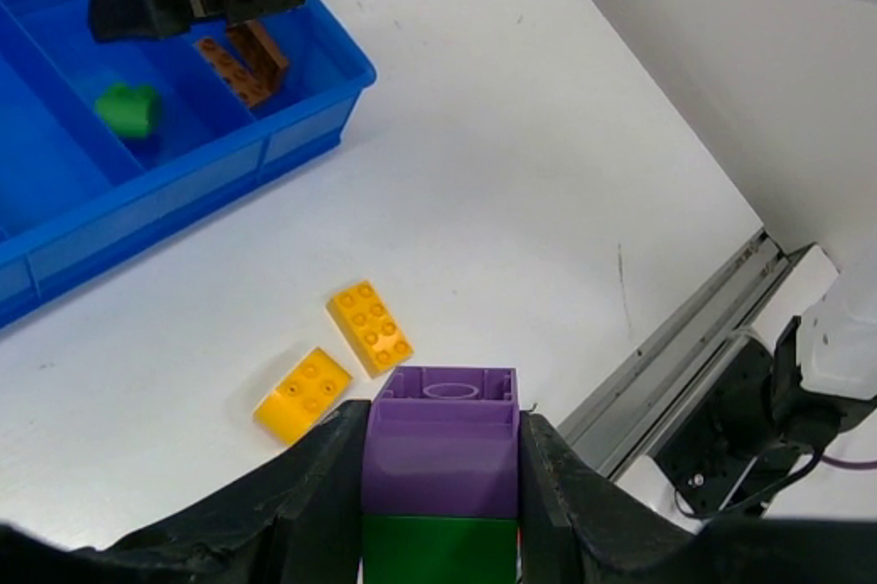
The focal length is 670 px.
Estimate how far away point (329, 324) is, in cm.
47.6
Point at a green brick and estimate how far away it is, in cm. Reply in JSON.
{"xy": [459, 561], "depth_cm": 13.6}
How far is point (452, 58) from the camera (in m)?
0.620
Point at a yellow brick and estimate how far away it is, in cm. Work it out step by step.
Location: (380, 346)
Edges: (349, 340), (390, 314)
Span in pixels = √((390 - 349)² + (340 - 314)²) = 49 px
Physical span ≈ 3.5 cm
Distance = focal length × physical span / span in pixels = 670 × 3.5 / 49 = 47.9 cm
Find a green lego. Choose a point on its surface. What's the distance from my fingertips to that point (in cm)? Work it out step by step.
Where the fingertips would meet: at (441, 422), depth ≈ 14.9 cm
Green lego: at (129, 110), depth ≈ 42.9 cm
Ahead = object depth - fingertip depth = 42.9 - 14.9 = 28.0 cm
Right of the fingertips ≈ -21.6 cm
Down from the fingertips ≈ -17.2 cm
Total distance = √(ahead² + right² + down²) = √(28.0² + (-21.6)² + (-17.2)²) = 39.3 cm
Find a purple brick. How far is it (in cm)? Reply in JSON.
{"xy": [441, 448], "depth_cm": 13.3}
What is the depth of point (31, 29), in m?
0.445
